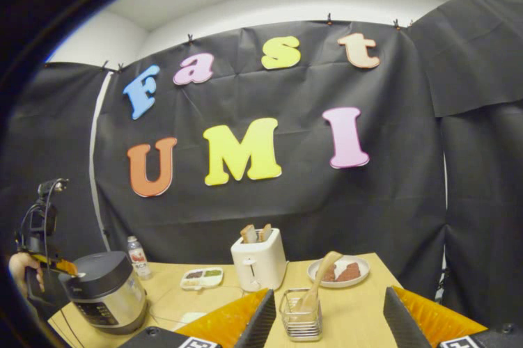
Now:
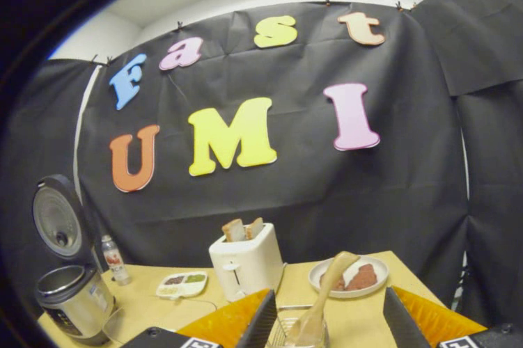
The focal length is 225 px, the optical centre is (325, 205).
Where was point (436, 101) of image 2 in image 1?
[423, 122]
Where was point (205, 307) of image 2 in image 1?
[226, 295]
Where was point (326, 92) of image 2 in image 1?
[324, 115]
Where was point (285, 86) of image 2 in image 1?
[289, 108]
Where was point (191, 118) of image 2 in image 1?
[205, 133]
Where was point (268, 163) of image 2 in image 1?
[274, 177]
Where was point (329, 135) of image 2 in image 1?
[326, 154]
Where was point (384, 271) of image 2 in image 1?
[365, 268]
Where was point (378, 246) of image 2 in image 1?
[365, 248]
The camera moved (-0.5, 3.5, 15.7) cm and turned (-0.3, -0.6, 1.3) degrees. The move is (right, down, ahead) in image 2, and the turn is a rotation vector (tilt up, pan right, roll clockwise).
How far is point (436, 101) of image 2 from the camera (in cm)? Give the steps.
Same point in image 1: (423, 122)
Lens distortion: too large to triangulate
Depth by eye ≈ 77.5 cm
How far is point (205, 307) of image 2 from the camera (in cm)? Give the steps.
Same point in image 1: (226, 295)
Lens distortion: too large to triangulate
Depth by eye ≈ 42.7 cm
